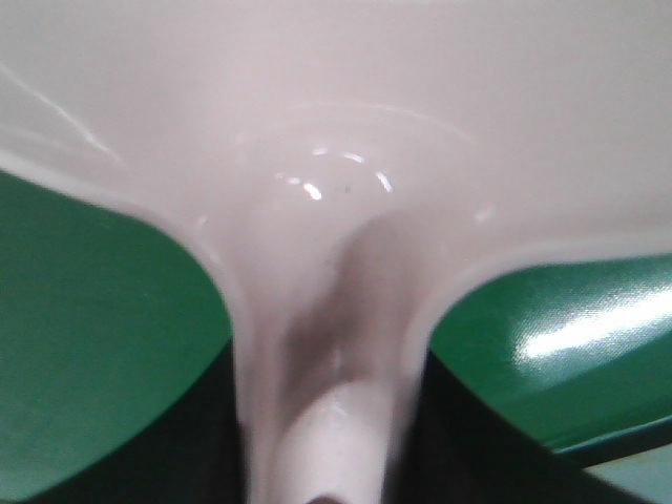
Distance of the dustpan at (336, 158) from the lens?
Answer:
about 11.8 centimeters
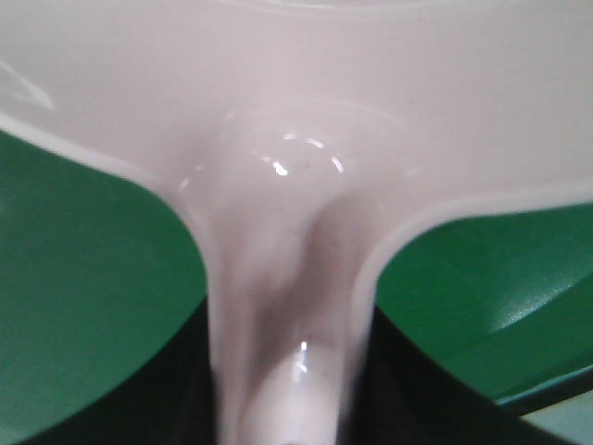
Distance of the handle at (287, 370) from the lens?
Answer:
about 9.6 centimeters
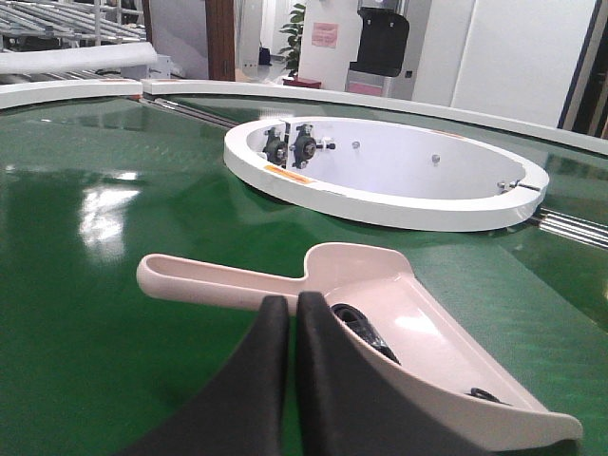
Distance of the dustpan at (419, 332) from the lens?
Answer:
about 41.3 centimeters
